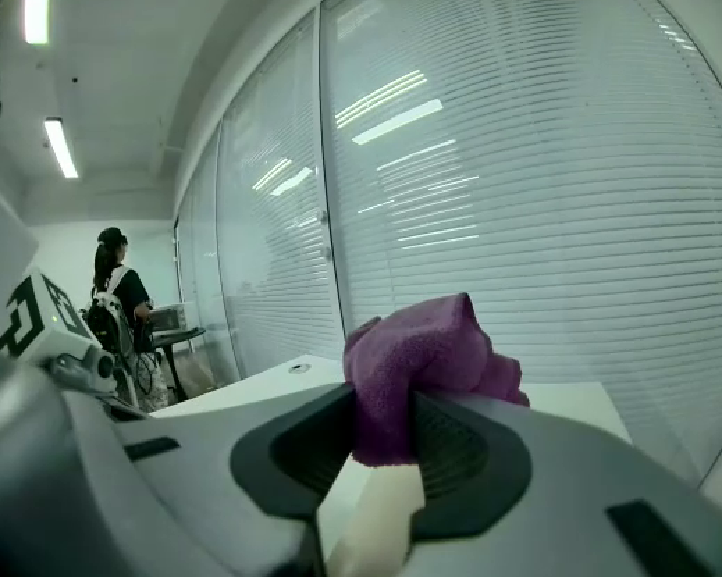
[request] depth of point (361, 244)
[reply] 553 mm
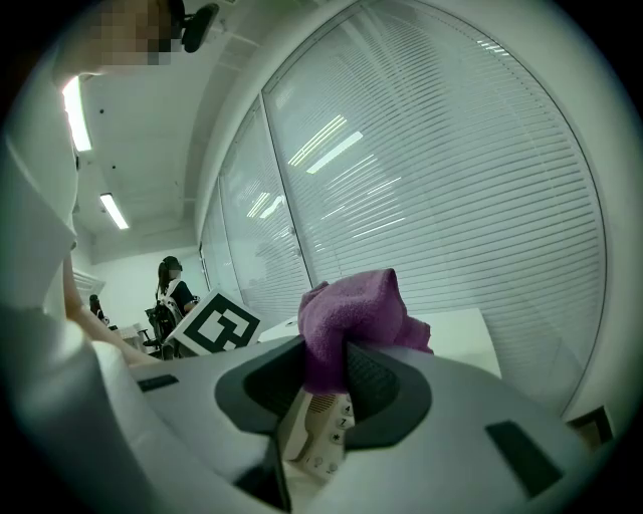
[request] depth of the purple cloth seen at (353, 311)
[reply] 90 mm
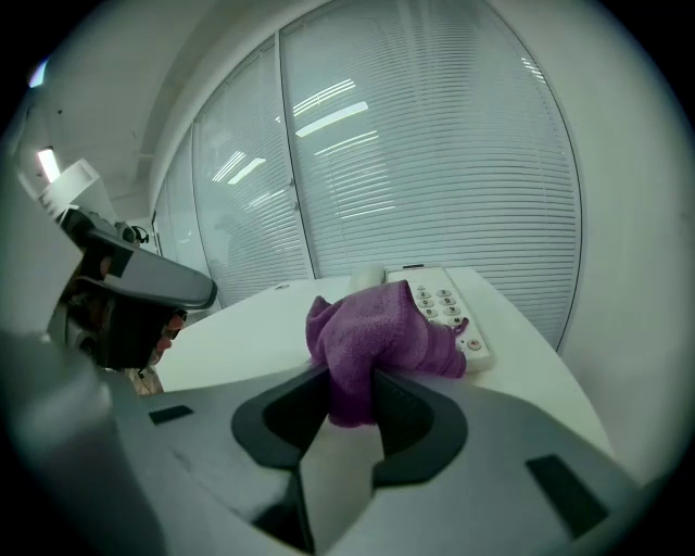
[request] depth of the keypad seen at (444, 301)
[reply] 205 mm
